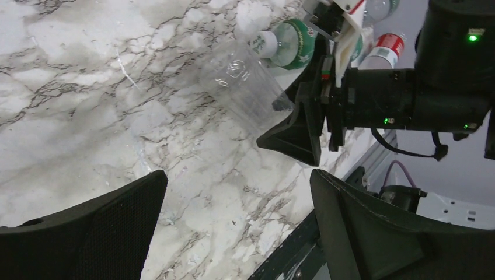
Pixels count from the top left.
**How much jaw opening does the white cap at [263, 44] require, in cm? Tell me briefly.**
Measured across, the white cap at [263, 44] comes to 2.9 centimetres.

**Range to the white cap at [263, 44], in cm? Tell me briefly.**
The white cap at [263, 44] is at a depth of 29.0 centimetres.

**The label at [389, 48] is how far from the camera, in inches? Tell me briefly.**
The label at [389, 48] has a depth from the camera of 20.7 inches.

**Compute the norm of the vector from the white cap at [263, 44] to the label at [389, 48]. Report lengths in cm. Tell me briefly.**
The distance from the white cap at [263, 44] to the label at [389, 48] is 37.1 centimetres.

